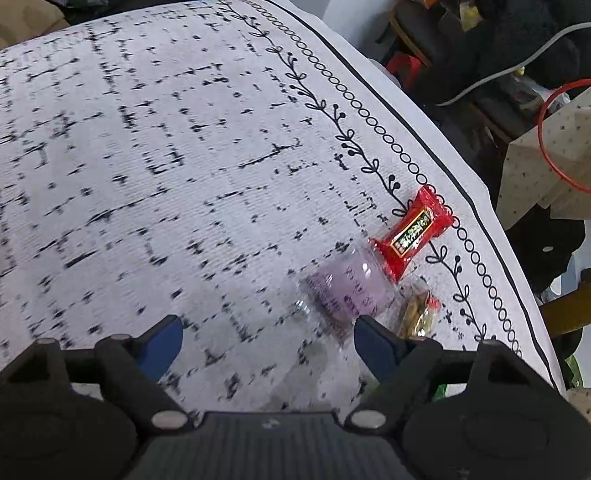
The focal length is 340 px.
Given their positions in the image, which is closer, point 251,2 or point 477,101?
point 251,2

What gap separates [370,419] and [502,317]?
232 mm

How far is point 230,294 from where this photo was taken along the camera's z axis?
18.0 cm

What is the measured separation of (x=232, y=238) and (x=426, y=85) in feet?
1.859

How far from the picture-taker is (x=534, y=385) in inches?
2.54

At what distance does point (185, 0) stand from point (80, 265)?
3.615 feet

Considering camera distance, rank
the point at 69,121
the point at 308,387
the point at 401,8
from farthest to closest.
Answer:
1. the point at 401,8
2. the point at 69,121
3. the point at 308,387

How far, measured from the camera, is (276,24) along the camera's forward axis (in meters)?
0.300

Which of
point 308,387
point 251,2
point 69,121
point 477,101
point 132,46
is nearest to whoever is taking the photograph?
point 308,387

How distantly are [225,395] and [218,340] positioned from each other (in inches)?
1.15

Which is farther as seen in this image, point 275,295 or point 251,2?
point 251,2

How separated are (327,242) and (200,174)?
90 mm

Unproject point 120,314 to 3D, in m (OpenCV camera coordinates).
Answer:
(-0.090, 0.039, 0.156)

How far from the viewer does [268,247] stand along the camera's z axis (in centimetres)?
19.8

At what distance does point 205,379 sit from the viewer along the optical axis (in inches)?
6.14

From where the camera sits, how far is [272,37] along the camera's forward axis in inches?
11.19

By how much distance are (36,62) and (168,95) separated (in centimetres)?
13.8

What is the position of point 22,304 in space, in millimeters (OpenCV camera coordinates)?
(-150, 37, 141)

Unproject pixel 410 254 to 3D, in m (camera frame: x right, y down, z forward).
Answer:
(0.075, 0.009, 0.215)

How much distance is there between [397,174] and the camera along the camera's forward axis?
252mm

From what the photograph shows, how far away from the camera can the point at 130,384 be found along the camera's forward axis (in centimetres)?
6.8

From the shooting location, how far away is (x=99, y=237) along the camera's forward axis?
16.9cm

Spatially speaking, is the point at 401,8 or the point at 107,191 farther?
the point at 401,8
